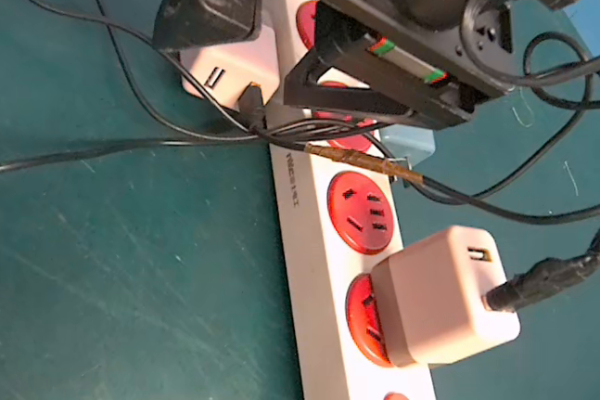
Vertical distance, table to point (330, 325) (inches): 0.9
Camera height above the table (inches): 8.7
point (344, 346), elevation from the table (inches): 1.1
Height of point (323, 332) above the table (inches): 0.8
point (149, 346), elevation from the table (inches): 0.0
